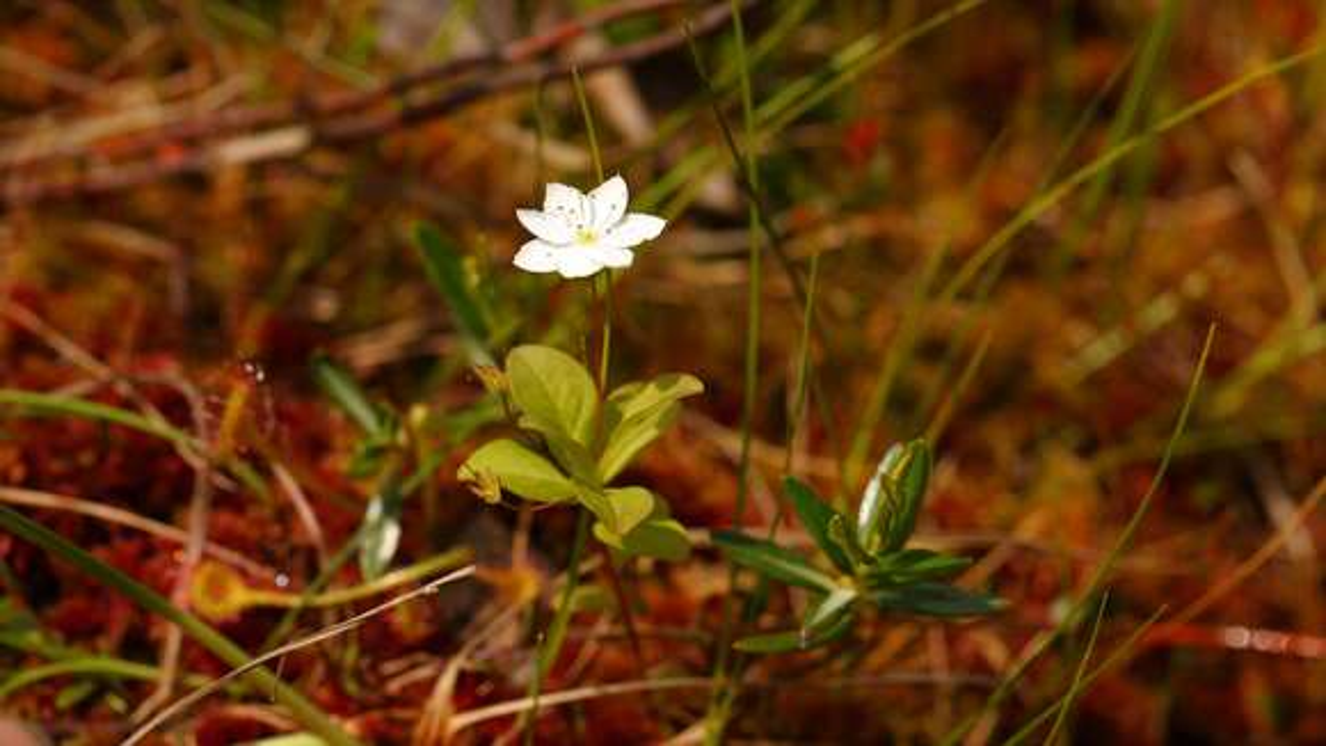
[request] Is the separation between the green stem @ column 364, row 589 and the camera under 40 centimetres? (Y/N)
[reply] Y
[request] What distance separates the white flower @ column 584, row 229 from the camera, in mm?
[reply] about 201 millimetres
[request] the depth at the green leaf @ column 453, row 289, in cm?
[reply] about 24.4 centimetres
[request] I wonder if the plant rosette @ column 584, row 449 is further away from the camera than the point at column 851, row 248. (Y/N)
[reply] N
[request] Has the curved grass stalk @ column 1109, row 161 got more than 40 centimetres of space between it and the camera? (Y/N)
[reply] N
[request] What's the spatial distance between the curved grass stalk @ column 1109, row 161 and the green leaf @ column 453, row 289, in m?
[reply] about 0.075 metres
